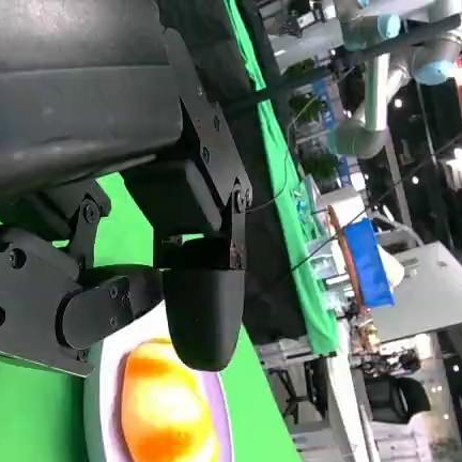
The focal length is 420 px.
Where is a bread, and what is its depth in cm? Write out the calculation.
Position in the image: (167, 422)
Edges: (122, 429), (207, 401)
Span in the image = √((207 - 122)² + (429 - 401)²) = 89 px
Physical span ≈ 5.8 cm
Distance from the camera = focal length · physical span / span in the image = 420 · 5.8 / 89 = 27.4 cm
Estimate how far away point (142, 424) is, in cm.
25.5
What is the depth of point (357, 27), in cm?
141.8
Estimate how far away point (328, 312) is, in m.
1.12
